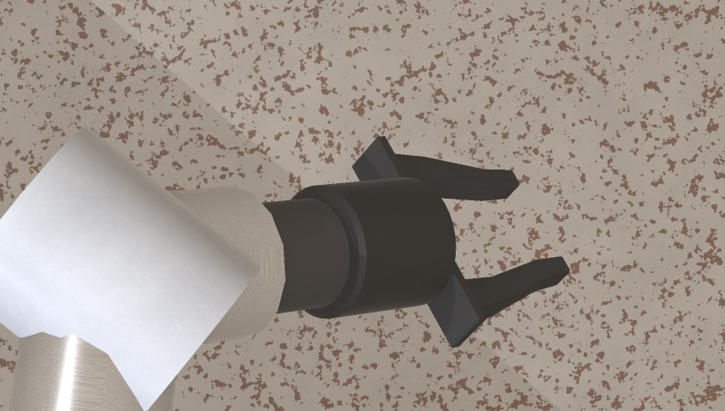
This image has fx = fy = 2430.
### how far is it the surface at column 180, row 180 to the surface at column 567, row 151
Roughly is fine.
Around 0.3m.

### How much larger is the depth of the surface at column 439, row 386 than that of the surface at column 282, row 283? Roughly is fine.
Around 1.1m.

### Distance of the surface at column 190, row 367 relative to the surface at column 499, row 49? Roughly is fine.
Around 0.4m.

